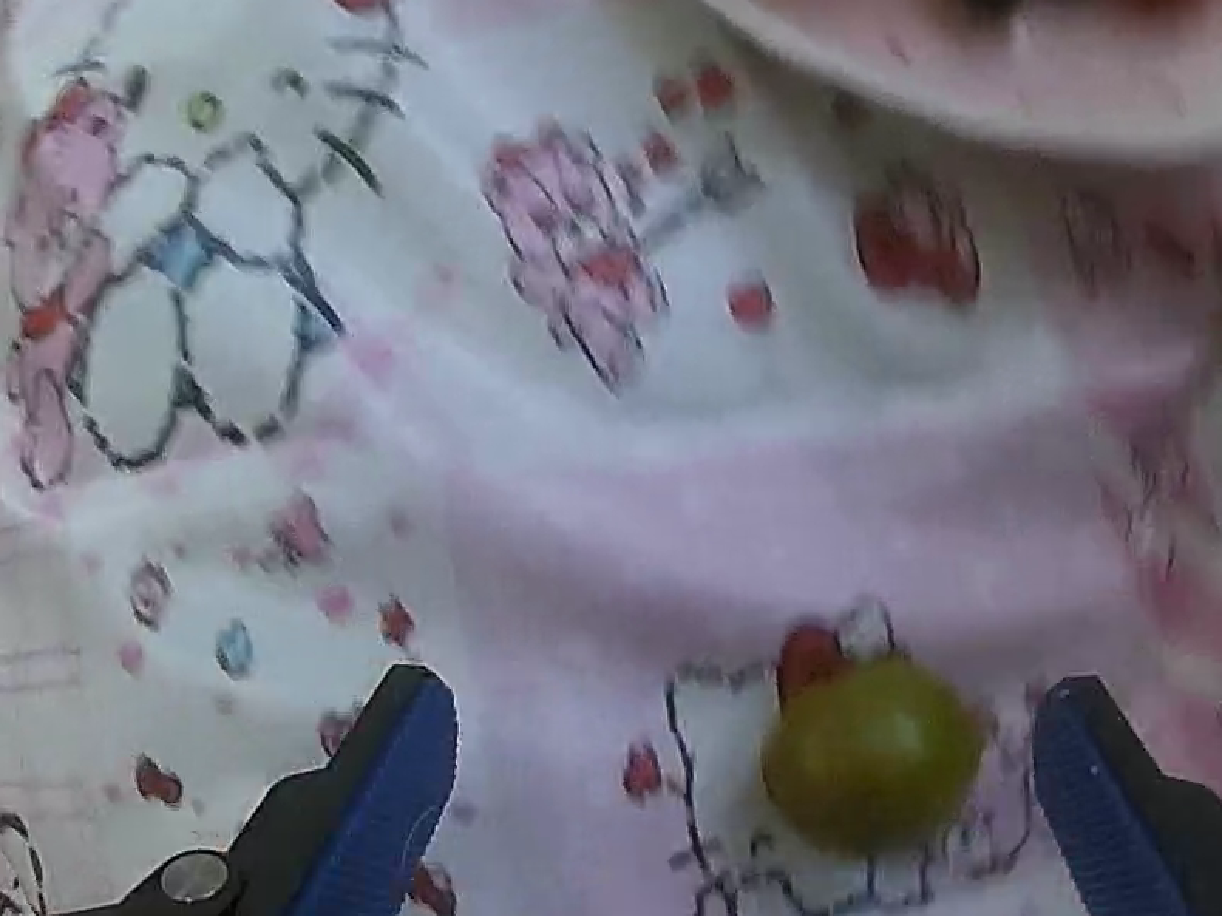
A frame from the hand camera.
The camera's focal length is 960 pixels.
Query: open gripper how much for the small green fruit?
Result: ~3.1 cm
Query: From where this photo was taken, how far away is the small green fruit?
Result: ~13.0 cm
